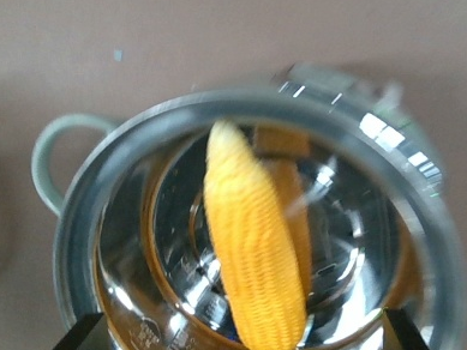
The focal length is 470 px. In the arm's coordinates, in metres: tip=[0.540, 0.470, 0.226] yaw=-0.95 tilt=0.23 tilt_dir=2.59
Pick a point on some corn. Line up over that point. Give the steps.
Corn: pixel (245, 219)
Where the gripper would land: (311, 186)
Offset right in the picture ≈ -0.030 m
Offset up in the picture ≈ -0.002 m
Picture right, in the arm's axes = (cos(yaw), sin(yaw)) = (cos(-0.95), sin(-0.95)) = (0.582, -0.813)
Picture up, in the arm's axes = (-sin(yaw), cos(yaw)) = (0.813, 0.582)
Move = offset right × picture right + offset up × picture up = -0.030 × (0.582, -0.813) + (-0.002) × (0.813, 0.582) = (-0.019, 0.023) m
New position = tip + move = (0.540, 0.470) + (-0.019, 0.023) = (0.521, 0.493) m
Length of the move = √((-0.019)² + 0.023²) = 0.030 m
Already lined up (within 0.02 m)? 0.030 ≥ 0.02, so no
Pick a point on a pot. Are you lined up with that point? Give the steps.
Pot: pixel (136, 261)
Where the gripper would land: (311, 186)
Offset right in the picture ≈ -0.117 m
Offset up in the picture ≈ -0.048 m
Picture right, in the arm's axes = (cos(yaw), sin(yaw)) = (cos(-0.95), sin(-0.95)) = (0.582, -0.813)
Picture up, in the arm's axes = (-sin(yaw), cos(yaw)) = (0.813, 0.582)
Move = offset right × picture right + offset up × picture up = -0.117 × (0.582, -0.813) + (-0.048) × (0.813, 0.582) = (-0.107, 0.067) m
New position = tip + move = (0.540, 0.470) + (-0.107, 0.067) = (0.433, 0.537) m
Length of the move = √((-0.107)² + 0.067²) = 0.126 m
Lined up (within 0.02 m)? 0.126 ≥ 0.02, so no
